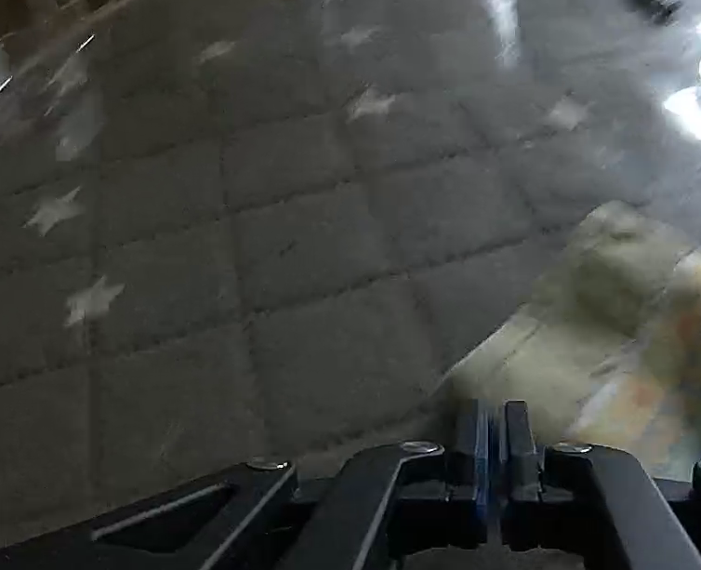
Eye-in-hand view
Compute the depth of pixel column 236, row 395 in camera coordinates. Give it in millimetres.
Maybe 208 millimetres.
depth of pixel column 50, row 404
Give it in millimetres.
Around 210 millimetres.
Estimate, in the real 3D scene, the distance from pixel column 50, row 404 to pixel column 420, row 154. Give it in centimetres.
About 17.3 centimetres.
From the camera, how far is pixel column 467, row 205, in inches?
It's 10.1 inches away.
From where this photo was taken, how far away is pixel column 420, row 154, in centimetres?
28.1 centimetres or so.
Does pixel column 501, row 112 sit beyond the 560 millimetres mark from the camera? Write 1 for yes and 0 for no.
0
